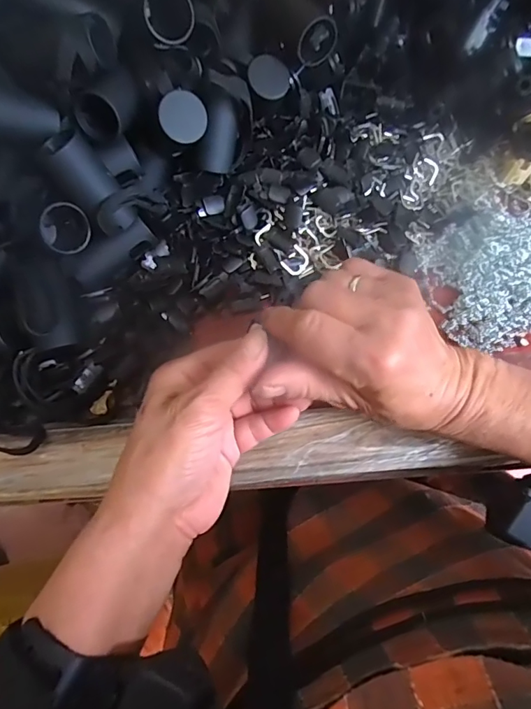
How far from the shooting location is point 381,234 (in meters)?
0.350

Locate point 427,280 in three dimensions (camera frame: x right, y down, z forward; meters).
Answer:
(0.120, -0.055, 0.345)

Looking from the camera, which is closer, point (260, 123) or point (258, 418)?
point (258, 418)

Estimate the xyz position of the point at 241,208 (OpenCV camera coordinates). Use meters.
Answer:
(-0.017, -0.105, 0.337)

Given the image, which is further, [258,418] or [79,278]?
[79,278]

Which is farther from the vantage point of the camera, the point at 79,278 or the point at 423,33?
the point at 423,33

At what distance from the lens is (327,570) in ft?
1.013

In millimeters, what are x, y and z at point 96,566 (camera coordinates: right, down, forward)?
(-70, 88, 194)

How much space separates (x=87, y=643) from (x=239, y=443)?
11.2 cm

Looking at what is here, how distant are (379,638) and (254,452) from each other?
12.2 cm

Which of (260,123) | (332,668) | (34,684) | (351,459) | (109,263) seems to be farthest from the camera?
(260,123)

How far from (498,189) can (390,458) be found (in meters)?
0.232

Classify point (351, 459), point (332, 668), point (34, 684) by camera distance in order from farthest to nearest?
1. point (351, 459)
2. point (332, 668)
3. point (34, 684)

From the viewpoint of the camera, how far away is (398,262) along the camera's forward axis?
13.65 inches

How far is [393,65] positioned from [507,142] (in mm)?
111

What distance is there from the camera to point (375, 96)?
14.47 inches

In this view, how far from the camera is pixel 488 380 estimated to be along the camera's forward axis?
24.2 cm

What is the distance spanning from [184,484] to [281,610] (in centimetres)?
14.2

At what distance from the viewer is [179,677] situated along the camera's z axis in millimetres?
186

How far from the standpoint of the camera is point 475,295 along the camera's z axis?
0.333m

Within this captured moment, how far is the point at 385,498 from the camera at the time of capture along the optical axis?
357 mm

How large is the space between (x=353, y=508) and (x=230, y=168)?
0.276m

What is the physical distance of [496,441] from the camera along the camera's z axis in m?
0.239
